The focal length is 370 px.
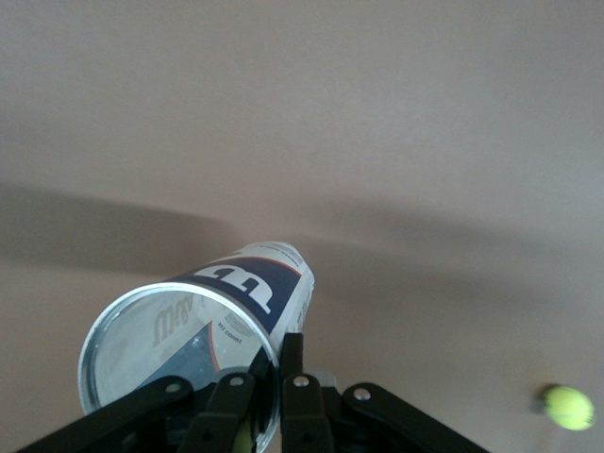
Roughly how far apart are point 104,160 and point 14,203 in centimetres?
9.7

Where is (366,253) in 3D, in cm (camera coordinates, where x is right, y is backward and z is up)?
(8.2, -48.9, -3.0)

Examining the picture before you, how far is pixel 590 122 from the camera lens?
0.52 metres

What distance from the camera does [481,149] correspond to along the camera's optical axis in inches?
19.26

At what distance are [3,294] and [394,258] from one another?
463mm

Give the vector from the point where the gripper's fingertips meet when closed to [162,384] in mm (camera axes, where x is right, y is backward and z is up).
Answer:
(-34, 51, 14)

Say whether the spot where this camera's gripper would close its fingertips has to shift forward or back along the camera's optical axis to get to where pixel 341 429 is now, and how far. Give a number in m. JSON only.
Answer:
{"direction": "back", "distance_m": 0.056}

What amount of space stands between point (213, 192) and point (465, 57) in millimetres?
347

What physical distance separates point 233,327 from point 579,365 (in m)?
0.74

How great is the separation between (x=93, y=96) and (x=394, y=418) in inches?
15.52

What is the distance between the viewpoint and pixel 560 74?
1.595 feet

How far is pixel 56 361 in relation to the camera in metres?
0.42

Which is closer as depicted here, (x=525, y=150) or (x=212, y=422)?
(x=212, y=422)

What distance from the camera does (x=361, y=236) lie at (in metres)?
0.48

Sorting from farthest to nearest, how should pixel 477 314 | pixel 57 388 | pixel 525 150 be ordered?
pixel 477 314 > pixel 525 150 > pixel 57 388

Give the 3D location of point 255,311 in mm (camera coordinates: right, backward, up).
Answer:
(-19, -141, -31)

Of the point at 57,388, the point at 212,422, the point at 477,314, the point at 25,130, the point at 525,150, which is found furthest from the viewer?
the point at 477,314

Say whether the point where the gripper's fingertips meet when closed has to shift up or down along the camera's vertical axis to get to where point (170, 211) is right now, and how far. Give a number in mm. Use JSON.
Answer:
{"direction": "up", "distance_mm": 83}

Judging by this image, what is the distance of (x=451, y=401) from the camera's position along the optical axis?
0.61 meters

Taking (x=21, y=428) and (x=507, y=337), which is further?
(x=507, y=337)

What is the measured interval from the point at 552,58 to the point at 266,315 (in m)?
0.54

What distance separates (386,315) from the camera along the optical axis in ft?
1.73

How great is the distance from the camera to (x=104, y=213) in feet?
1.28

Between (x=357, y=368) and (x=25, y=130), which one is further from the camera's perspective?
(x=357, y=368)

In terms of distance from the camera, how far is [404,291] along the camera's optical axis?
52.3cm

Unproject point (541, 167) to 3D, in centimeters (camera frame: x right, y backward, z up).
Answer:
(34.1, -52.3, 9.1)

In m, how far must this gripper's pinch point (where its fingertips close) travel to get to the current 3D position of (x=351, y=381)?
0.42
